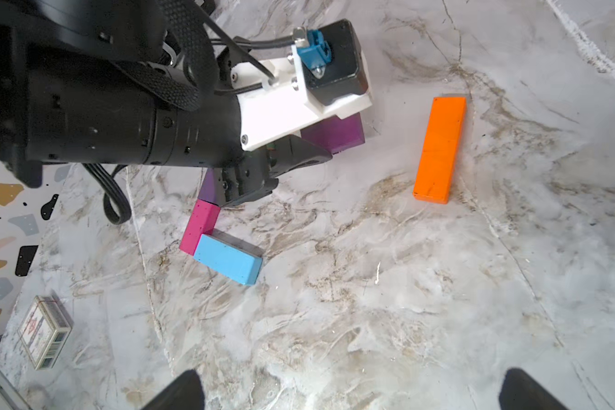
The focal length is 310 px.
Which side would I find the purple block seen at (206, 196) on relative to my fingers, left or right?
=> left
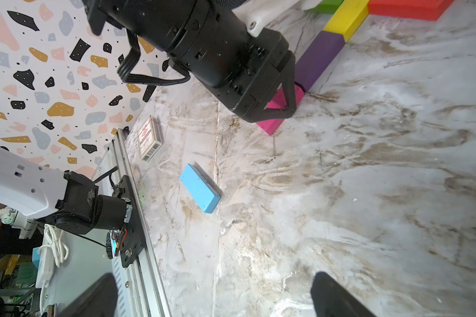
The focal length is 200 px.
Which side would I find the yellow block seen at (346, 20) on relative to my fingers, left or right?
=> right
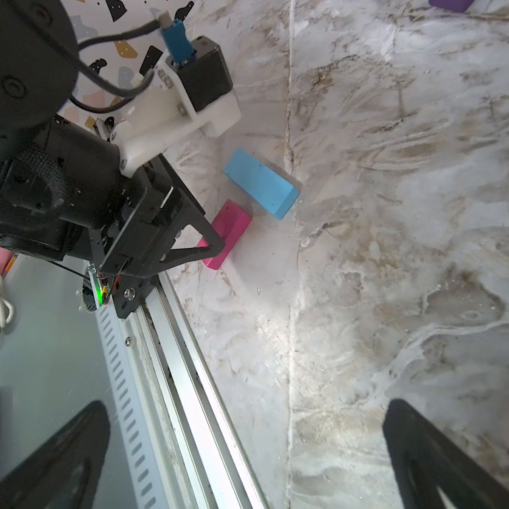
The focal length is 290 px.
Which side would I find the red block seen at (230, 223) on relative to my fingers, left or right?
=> left
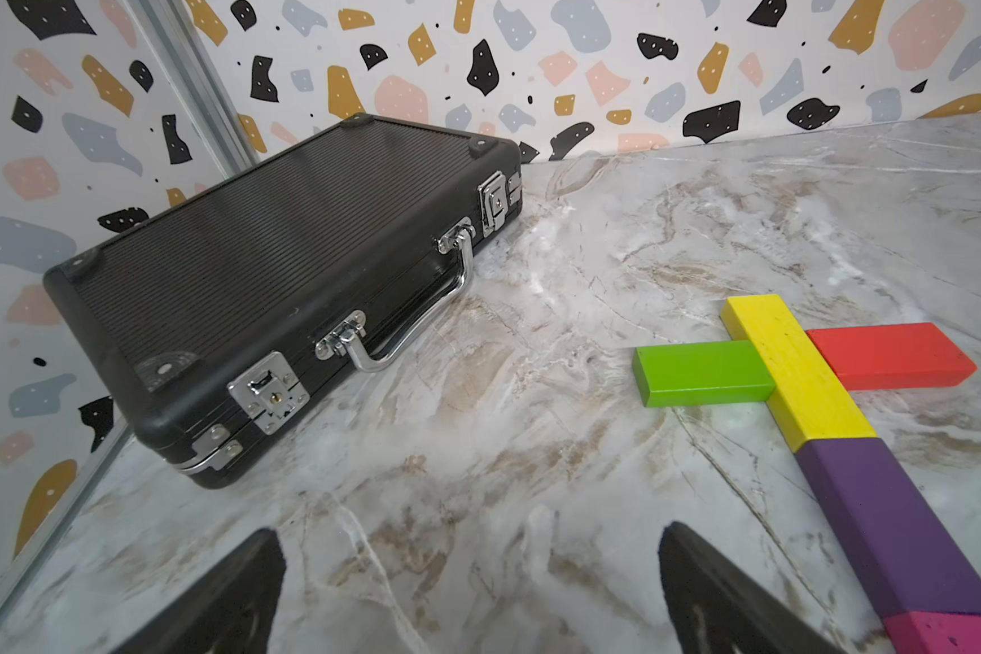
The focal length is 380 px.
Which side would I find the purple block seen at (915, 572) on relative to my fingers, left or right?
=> right
